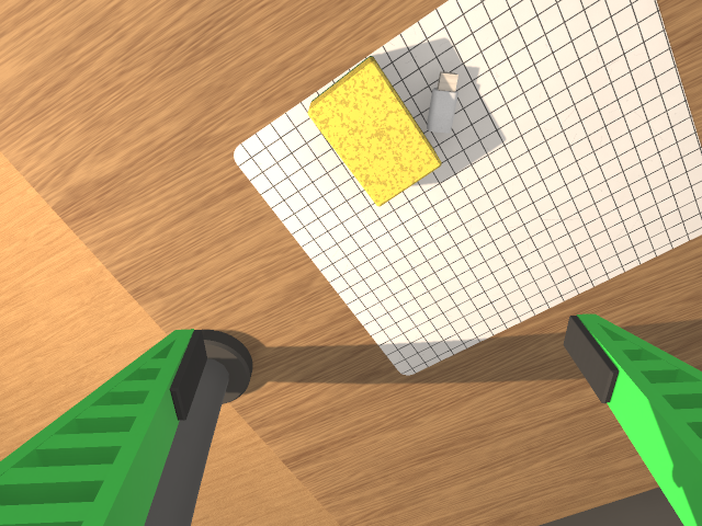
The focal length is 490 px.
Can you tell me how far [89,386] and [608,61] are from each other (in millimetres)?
1861

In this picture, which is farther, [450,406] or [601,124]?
[450,406]

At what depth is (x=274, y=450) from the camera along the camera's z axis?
605mm

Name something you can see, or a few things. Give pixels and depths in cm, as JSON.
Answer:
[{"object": "sponge", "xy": [373, 132], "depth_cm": 37.8}, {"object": "plug", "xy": [443, 103], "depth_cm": 39.3}]

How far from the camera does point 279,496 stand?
204.5cm

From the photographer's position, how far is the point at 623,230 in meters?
0.465

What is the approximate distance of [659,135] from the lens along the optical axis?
422mm

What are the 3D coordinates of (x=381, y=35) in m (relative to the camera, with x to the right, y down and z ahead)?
(0.023, -0.177, 0.383)

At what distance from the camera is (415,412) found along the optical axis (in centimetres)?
57.6

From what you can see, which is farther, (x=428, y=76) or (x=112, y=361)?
(x=112, y=361)

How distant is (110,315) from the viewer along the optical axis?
5.251ft

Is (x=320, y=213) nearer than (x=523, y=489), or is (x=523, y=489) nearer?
(x=320, y=213)

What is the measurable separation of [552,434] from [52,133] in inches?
24.20

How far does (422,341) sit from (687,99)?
320mm

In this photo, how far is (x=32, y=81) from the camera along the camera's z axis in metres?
0.397

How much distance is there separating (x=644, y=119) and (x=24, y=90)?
1.681 ft

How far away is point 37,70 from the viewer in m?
0.393

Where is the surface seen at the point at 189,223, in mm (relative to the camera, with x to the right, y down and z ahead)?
(-150, -37, 458)
